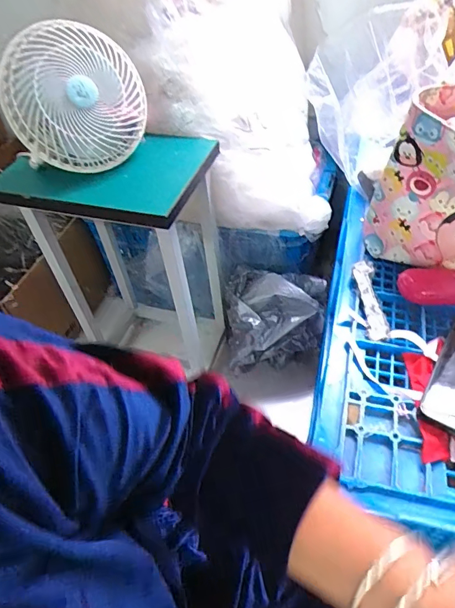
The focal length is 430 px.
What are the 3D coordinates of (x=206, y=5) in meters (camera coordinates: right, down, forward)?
(-0.036, -0.524, 0.758)

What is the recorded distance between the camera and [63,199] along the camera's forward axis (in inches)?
26.37

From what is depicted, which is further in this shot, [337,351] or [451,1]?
[451,1]

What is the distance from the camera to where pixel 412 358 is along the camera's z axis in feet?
1.620

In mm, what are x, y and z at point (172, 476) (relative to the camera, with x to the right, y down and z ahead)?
(-41, 131, 324)

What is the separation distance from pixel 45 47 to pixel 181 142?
0.257 m

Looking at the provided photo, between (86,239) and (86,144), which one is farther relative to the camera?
(86,239)

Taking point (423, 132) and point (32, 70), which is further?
point (32, 70)

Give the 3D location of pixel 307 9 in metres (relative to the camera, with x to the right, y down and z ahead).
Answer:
(0.187, -0.685, 0.998)

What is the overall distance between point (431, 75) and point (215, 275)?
64.9cm

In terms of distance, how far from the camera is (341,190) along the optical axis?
3.567ft

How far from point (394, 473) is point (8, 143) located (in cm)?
137.5

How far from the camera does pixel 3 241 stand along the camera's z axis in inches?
45.84

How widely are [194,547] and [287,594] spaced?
111 mm

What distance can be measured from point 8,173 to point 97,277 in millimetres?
613

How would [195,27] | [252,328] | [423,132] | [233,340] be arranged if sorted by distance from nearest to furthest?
[423,132], [195,27], [252,328], [233,340]

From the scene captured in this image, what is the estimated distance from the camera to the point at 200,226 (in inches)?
37.84

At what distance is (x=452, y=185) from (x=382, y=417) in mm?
284

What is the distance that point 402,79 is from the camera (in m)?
0.572

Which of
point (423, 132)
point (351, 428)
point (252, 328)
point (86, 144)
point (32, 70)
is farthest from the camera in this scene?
point (252, 328)

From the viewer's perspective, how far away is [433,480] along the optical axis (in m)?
0.406

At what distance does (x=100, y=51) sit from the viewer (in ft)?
2.121

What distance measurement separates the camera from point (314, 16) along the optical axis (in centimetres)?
102.2
